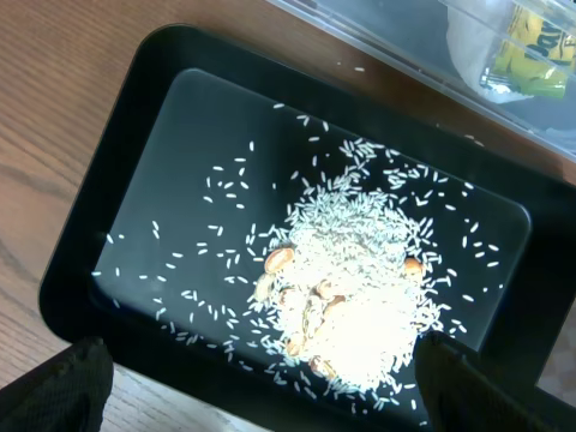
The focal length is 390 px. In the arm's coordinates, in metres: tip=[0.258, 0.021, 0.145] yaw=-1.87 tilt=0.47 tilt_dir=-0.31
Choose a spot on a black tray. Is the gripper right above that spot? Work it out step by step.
Black tray: at (203, 88)
Spot straight below the gripper: (256, 272)
Offset right in the image: about -0.035 m
Offset up in the image: about 0.117 m
Image right, in the arm's axes = (cos(yaw), sin(yaw)) = (cos(-1.87), sin(-1.87)) = (-0.295, -0.956)
Image up, in the arm's axes = (-sin(yaw), cos(yaw)) = (0.956, -0.295)
Move = offset right * image right + offset up * image up = -0.035 * (-0.295, -0.956) + 0.117 * (0.956, -0.295) = (0.122, -0.001) m
New position = tip + move = (0.258, 0.021) + (0.122, -0.001) = (0.380, 0.020) m
Distance to move = sqrt(0.122^2 + (-0.001)^2) = 0.122 m
Lined up (within 0.02 m)? 0.122 >= 0.02, so no
